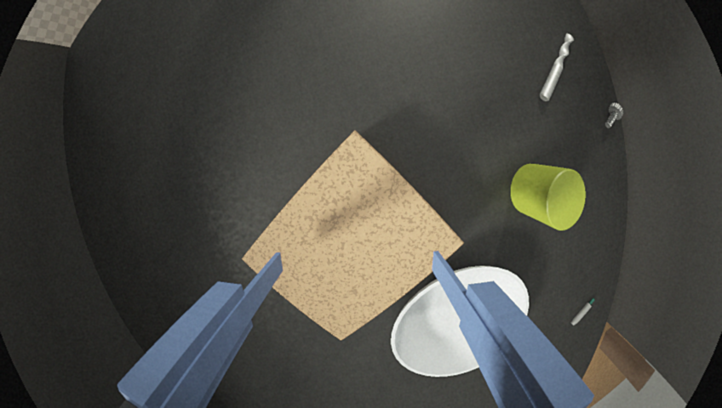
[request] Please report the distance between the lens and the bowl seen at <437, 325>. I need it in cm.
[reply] 20.9 cm
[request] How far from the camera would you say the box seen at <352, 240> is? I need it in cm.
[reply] 15.8 cm
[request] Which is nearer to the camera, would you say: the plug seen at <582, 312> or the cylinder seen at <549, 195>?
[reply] the cylinder
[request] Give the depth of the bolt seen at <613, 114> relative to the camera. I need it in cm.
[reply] 14.3 cm
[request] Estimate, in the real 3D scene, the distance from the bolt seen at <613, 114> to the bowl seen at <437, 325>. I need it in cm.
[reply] 31.0 cm
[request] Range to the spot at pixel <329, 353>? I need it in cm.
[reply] 22.9 cm
